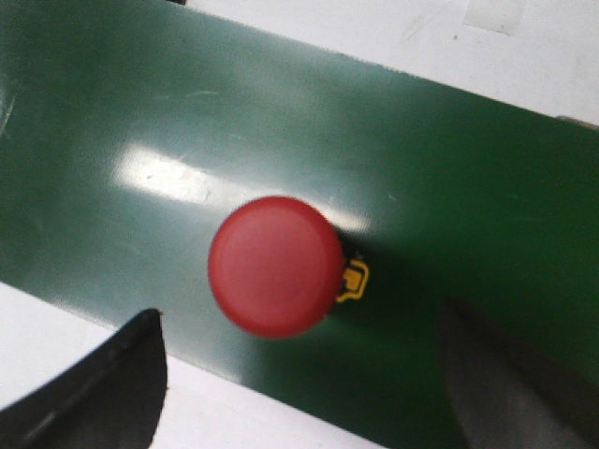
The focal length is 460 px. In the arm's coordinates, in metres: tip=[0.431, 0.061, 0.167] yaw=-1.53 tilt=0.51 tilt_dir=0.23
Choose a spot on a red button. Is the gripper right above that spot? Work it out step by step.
Red button: pixel (275, 259)
Going straight down, the gripper lands at: (309, 338)
Offset right in the image ≈ -0.008 m
Offset up in the image ≈ 0.021 m
Image right, in the arm's axes = (cos(yaw), sin(yaw)) = (cos(-1.53), sin(-1.53)) = (0.041, -0.999)
Image up, in the arm's axes = (-sin(yaw), cos(yaw)) = (0.999, 0.041)
Move = offset right · image right + offset up · image up = -0.008 · (0.041, -0.999) + 0.021 · (0.999, 0.041) = (0.021, 0.009) m
Target = tip + move = (0.431, 0.061) + (0.021, 0.009) = (0.452, 0.070) m
Distance to move = √(0.021² + 0.009²) = 0.023 m
Lined up (within 0.02 m)? 0.023 ≥ 0.02, so no
